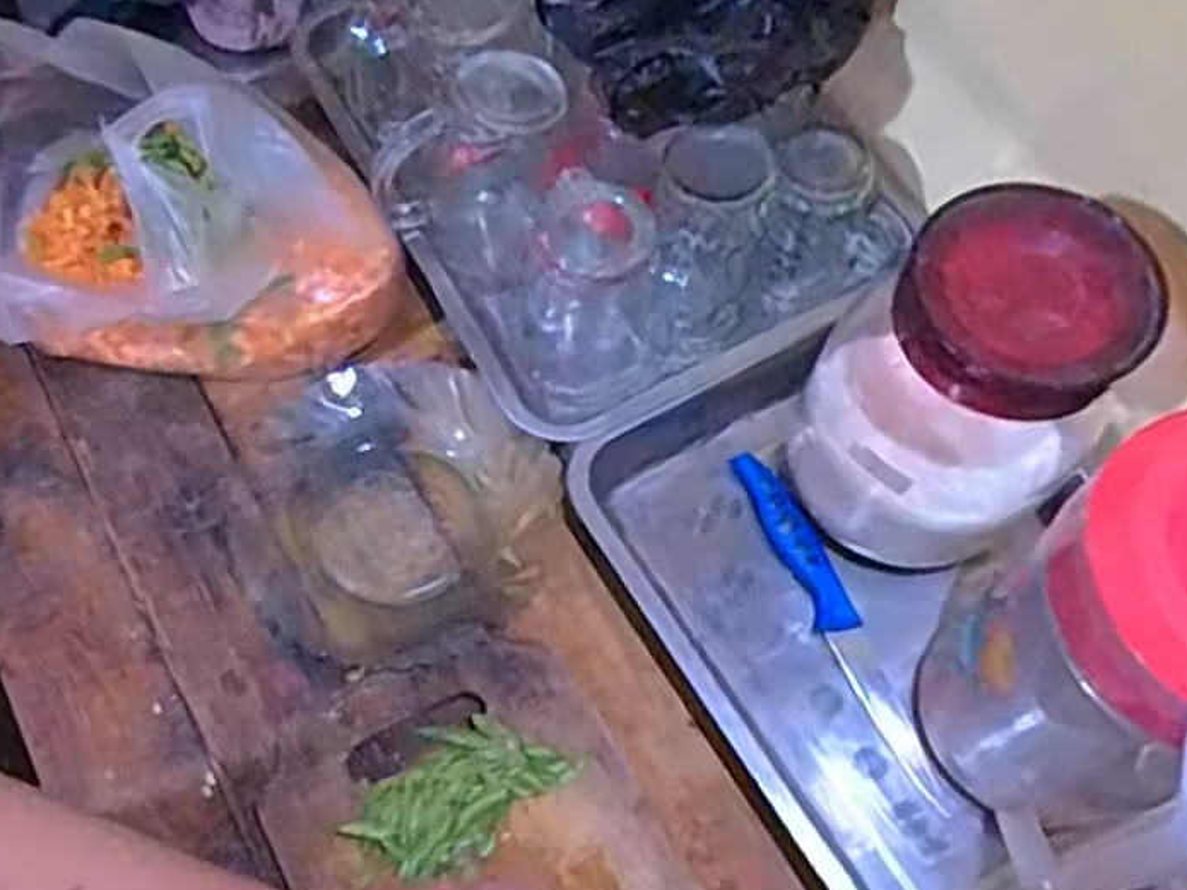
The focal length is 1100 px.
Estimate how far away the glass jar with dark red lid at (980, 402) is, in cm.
54.8
